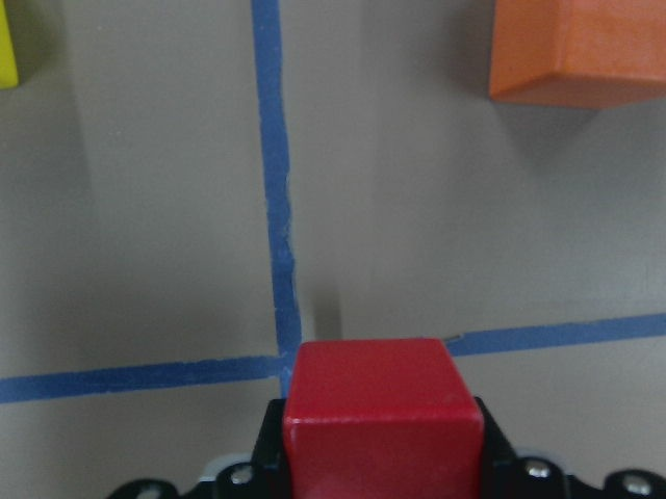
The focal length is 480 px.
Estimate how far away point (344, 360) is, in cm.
15.4
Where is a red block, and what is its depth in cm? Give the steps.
Pixel: (385, 420)
Edge pixels: (284, 418), (482, 418)
Span in pixels = 482 - 284 = 198 px
Actual span: about 5.2 cm
Depth = focal length * actual span / span in pixels = 480 * 5.2 / 198 = 12.6 cm
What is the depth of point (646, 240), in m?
0.20
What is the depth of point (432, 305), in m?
0.19
